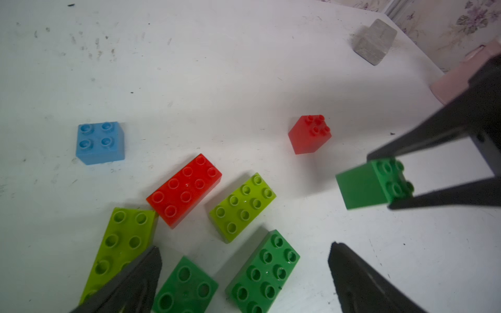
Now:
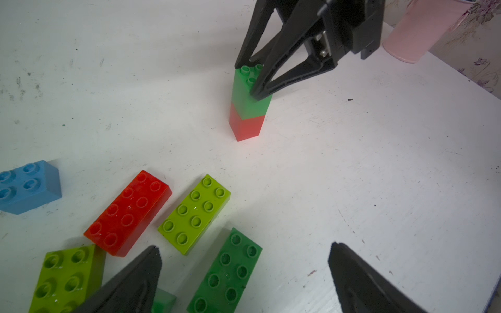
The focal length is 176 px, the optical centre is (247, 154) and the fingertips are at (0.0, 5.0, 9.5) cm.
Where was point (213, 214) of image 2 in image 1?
[260, 211]
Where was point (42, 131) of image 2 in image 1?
[113, 93]
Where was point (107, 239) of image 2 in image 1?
[168, 210]
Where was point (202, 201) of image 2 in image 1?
[251, 197]
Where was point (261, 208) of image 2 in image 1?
[298, 218]
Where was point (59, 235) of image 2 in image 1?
[120, 194]
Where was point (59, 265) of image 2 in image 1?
[125, 222]
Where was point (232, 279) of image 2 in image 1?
[272, 278]
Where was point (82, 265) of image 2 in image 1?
[144, 227]
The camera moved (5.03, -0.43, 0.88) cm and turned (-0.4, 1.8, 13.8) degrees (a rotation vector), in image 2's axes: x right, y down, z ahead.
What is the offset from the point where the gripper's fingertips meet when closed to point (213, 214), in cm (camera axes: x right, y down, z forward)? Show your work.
Match in image 1: (260, 211)
Lens distortion: small
Without the rotation = (260, 211) rotated by (0.4, -1.8, -13.8) degrees = (267, 205)
Shift in x = 267 - 213 = 54 px
Pixels from centre = 267 - 247 = 20 px
Depth = (focal length * move right - pixels from centre * move ahead) / shift = (176 * 5.03 - 20 * 0.88) / 54 = (885.28 - 17.6) / 54 = 867.68 / 54 = 16.1 cm
Right of the camera ~ -3.1 cm
Down from the camera ~ 5.1 cm
From the fingertips = (right, down, depth) - fingertips = (-3.1, 5.1, 16.1) - (0.0, 5.0, 9.5) = (-3.1, 0.1, 6.6) cm
Between the fingers? no
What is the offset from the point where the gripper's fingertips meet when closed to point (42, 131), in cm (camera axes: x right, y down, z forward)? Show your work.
Match in image 1: (113, 93)
Lens distortion: small
Without the rotation = (113, 93) rotated by (0.4, -1.8, -13.8) degrees = (93, 125)
Shift in x = 93 - 42 = 51 px
Pixels from centre = 93 - 247 = -154 px
Depth = (focal length * move right - pixels from centre * move ahead) / shift = (176 * 5.03 - (-154) * 0.88) / 51 = (885.28 - (-135.52)) / 51 = 1020.8 / 51 = 20.0 cm
Right of the camera ~ -23.4 cm
Down from the camera ~ -2.4 cm
From the fingertips = (right, down, depth) - fingertips = (-23.4, -2.4, 20.0) - (0.0, 5.0, 9.5) = (-23.4, -7.4, 10.5) cm
Between the fingers? no
